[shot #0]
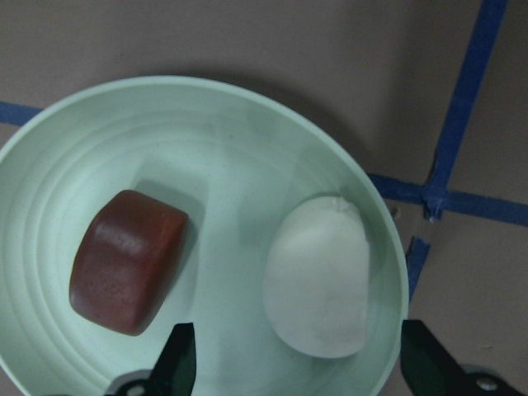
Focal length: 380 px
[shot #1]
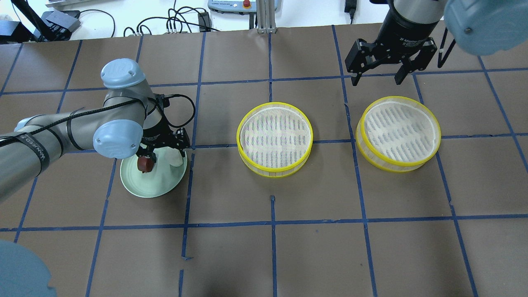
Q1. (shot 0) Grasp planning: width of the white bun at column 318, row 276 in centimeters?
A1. 4.3 cm.

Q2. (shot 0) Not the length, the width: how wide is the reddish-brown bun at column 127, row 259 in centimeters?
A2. 4.1 cm.

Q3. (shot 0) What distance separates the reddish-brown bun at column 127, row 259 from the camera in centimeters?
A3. 15.3 cm.

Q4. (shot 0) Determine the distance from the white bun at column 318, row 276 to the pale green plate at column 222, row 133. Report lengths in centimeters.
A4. 7.4 cm.

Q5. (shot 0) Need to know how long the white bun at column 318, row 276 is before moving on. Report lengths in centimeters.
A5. 6.8 cm.

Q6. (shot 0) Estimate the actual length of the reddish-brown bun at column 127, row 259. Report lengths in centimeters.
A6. 5.8 cm.

